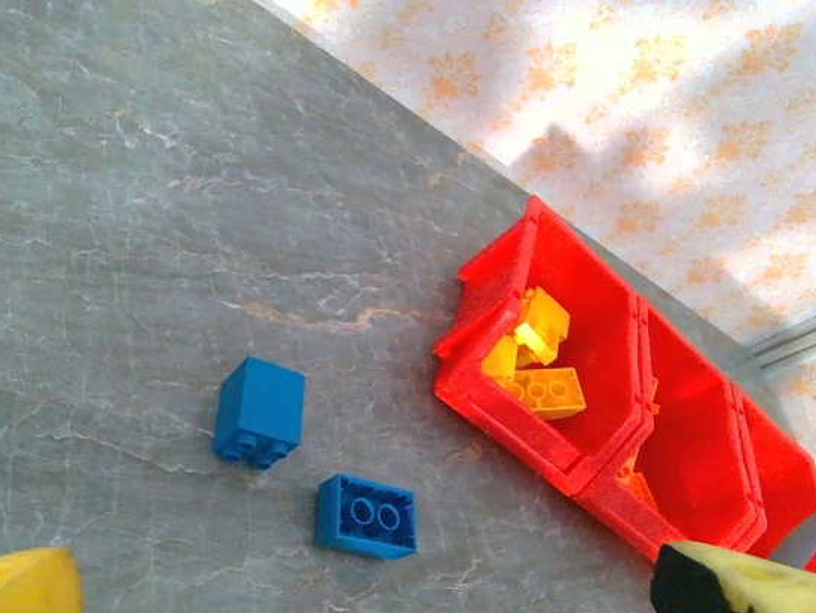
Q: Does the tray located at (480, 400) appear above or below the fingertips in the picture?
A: above
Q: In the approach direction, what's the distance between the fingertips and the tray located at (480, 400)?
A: 242 mm
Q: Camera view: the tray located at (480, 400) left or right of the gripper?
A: right
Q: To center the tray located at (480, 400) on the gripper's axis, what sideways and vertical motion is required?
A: 71 mm to the right, then 107 mm down
